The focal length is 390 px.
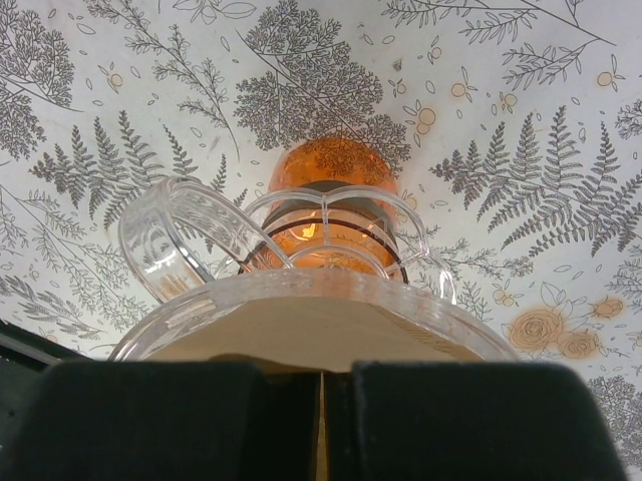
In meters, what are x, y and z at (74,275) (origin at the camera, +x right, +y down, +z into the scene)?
(-0.204, 0.025, 0.318)

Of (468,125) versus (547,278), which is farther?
(547,278)

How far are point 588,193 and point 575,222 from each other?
22mm

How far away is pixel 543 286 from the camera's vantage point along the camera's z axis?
11.83 inches

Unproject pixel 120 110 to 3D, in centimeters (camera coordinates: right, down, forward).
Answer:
(-13.7, -9.0, 26.1)

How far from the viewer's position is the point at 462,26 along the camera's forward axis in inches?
9.09

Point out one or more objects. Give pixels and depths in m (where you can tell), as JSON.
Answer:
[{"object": "coffee filter", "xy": [312, 332], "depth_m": 0.095}, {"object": "dripper", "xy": [302, 286]}]

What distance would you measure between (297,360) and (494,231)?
0.245 meters

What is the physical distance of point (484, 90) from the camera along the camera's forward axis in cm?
24.5

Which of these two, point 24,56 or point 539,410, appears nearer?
point 539,410

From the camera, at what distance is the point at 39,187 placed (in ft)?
0.942

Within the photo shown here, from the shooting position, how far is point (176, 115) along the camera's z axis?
261 millimetres

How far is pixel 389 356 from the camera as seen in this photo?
0.080m

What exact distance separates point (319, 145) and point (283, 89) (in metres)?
0.042

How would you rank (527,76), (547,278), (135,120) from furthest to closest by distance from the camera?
(547,278) → (135,120) → (527,76)

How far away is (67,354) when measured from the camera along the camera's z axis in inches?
13.97

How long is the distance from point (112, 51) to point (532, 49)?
260 mm

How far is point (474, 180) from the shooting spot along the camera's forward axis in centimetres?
26.9
